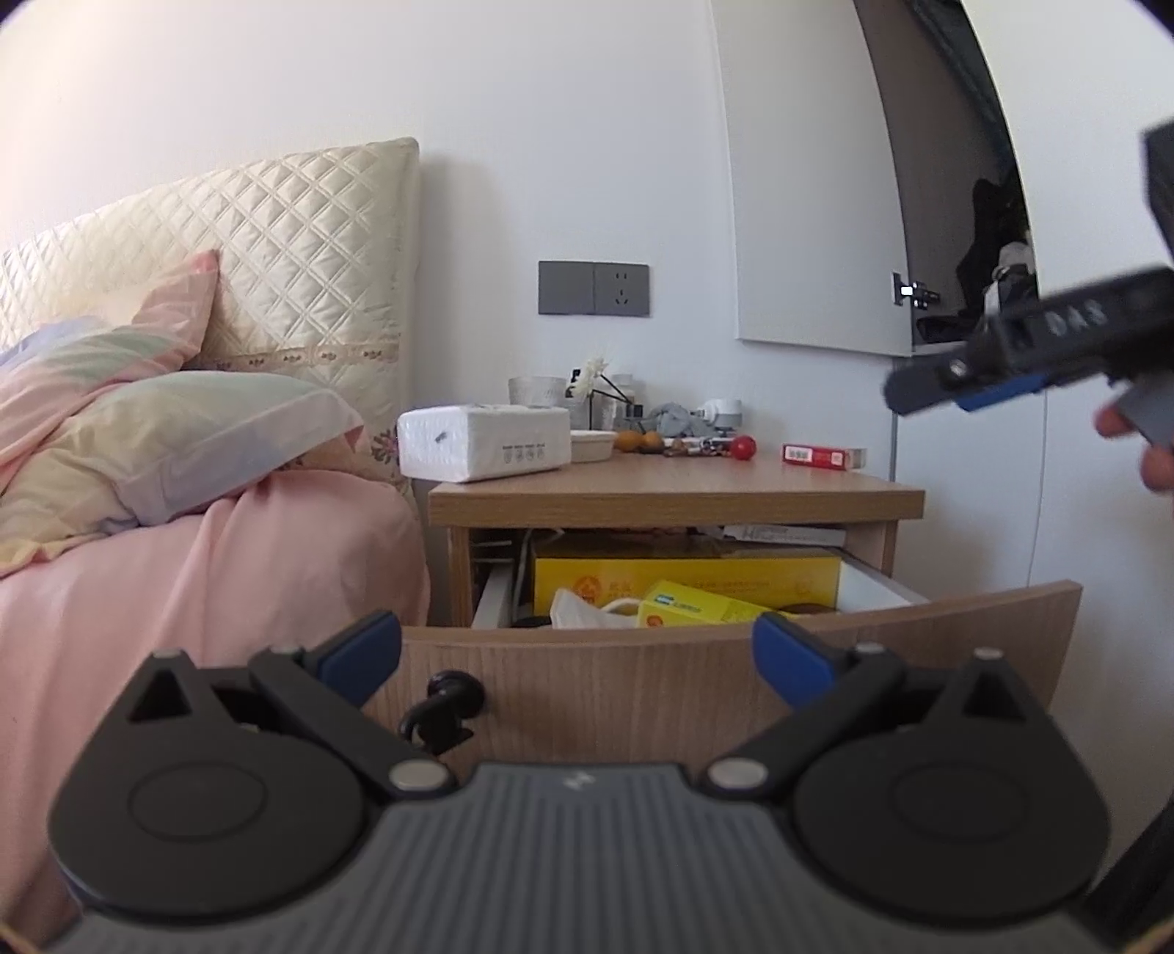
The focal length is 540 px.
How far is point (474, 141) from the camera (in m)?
0.722
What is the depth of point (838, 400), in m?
0.842
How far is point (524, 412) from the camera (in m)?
0.444
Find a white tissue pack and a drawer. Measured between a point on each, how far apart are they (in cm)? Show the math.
White tissue pack: pixel (462, 442), depth ~ 39.6 cm
Drawer: pixel (682, 693), depth ~ 19.9 cm
Offset across the image ~ 17.2 cm
Depth offset = 39.6 - 19.9 = 19.7 cm
Straight-line distance = sqrt(offset across the image**2 + depth offset**2) = sqrt(17.2**2 + 19.7**2) = 26.2 cm
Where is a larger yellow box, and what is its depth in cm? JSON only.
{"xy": [605, 568], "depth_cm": 40.4}
